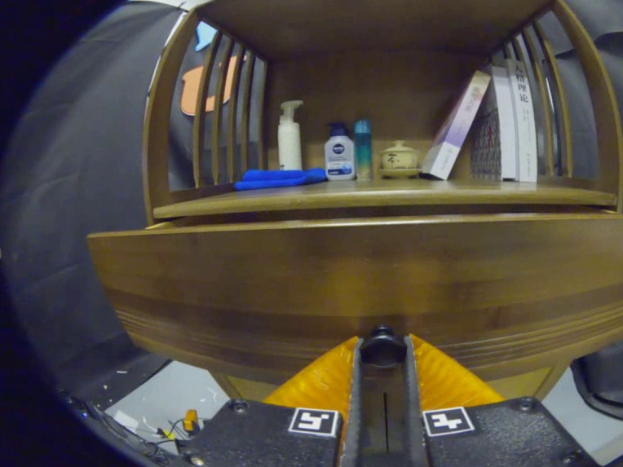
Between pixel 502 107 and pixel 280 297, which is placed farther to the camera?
pixel 502 107

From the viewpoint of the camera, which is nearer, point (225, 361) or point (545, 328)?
point (545, 328)

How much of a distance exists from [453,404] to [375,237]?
0.308 feet

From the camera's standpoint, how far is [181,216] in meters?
0.271

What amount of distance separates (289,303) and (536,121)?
462 mm

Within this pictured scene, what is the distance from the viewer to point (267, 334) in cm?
16.3

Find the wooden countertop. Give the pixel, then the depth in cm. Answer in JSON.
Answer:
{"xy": [380, 197], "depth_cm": 21.1}

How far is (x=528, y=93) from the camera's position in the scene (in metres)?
0.258

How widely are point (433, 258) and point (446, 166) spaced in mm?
301

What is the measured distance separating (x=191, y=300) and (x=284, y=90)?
21.92 inches

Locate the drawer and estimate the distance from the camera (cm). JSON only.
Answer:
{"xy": [380, 280], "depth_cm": 13.2}

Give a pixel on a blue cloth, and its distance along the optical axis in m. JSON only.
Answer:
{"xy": [278, 178], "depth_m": 0.444}

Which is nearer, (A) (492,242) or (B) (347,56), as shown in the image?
(A) (492,242)

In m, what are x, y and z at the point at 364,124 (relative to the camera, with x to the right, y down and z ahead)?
(0.091, -0.248, 0.471)

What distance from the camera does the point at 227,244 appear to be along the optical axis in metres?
0.151

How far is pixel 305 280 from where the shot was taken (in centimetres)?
14.3

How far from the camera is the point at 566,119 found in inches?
7.57

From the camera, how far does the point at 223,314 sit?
0.554 ft

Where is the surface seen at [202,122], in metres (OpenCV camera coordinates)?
(-0.185, -0.191, 0.351)

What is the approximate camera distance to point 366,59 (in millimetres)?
460
